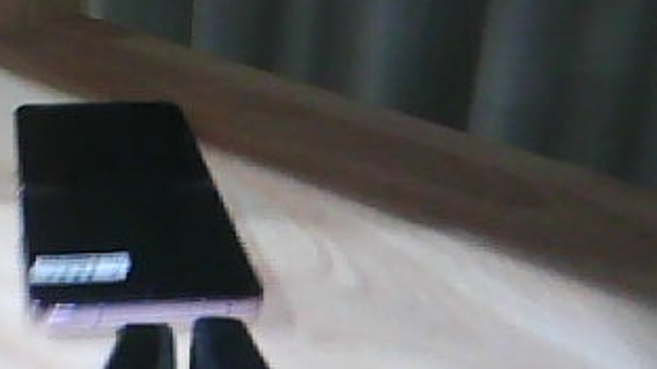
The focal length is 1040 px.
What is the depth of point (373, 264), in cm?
37.9
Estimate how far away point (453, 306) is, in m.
0.354
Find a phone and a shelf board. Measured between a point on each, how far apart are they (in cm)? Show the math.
Phone: at (127, 203), depth ≈ 40.2 cm
Shelf board: at (453, 363), depth ≈ 32.3 cm
Gap across the image ≈ 11.4 cm
Depth gap = 40.2 − 32.3 = 7.9 cm
Distance = √(gap across the image² + depth gap²) = √(11.4² + 7.9²) = 13.9 cm
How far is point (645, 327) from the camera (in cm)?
34.8
